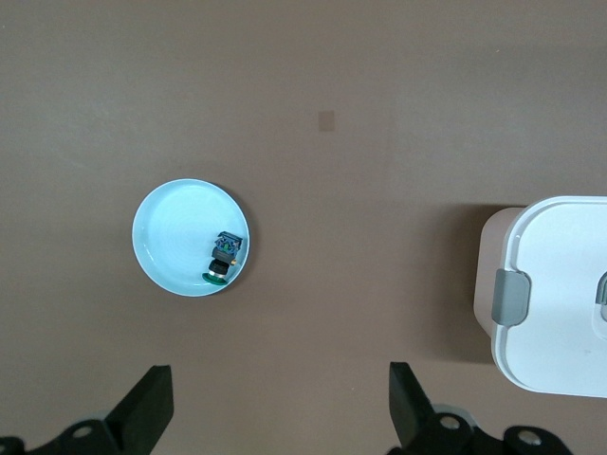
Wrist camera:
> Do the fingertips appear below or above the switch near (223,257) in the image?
In the image, the fingertips are below the switch near (223,257).
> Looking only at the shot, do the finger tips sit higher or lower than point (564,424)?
The finger tips are higher in the shot.
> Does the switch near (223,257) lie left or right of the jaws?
For the switch near (223,257), it's left.
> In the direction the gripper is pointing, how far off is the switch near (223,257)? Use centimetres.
Around 39.5 centimetres to go.
